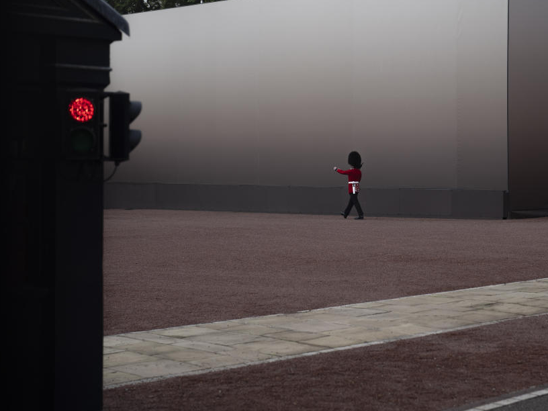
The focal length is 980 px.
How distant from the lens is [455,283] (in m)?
12.1

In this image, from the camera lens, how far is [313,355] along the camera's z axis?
7.33 metres

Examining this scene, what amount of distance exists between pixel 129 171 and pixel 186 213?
17.1 feet

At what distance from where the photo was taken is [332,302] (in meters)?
10.3

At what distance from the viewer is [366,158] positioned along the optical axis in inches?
1129

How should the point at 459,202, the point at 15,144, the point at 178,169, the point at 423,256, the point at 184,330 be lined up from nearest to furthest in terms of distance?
the point at 15,144 → the point at 184,330 → the point at 423,256 → the point at 459,202 → the point at 178,169

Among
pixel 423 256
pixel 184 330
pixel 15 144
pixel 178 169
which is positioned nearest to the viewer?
pixel 15 144

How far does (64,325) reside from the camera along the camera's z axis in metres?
5.03

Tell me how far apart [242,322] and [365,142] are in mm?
20182

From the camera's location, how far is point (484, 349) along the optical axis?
7.70 metres

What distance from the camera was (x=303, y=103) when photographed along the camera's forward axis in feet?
98.3

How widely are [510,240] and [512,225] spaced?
4613mm

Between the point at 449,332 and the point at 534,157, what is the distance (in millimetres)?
19441

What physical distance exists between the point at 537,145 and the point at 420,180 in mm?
3317

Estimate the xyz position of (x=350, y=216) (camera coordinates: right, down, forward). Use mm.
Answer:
(2226, 321, 28443)

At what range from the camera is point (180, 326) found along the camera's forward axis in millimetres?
8652

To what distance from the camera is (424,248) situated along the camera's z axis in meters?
17.0

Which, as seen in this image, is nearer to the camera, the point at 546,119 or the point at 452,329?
the point at 452,329

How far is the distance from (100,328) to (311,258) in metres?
10.0

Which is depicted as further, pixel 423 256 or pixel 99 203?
pixel 423 256

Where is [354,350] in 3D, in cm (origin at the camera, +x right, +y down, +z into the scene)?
(62, 111, 756)

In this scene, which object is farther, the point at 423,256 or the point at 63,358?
the point at 423,256

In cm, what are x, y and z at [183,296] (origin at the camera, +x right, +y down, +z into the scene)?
(-99, 100, 1072)
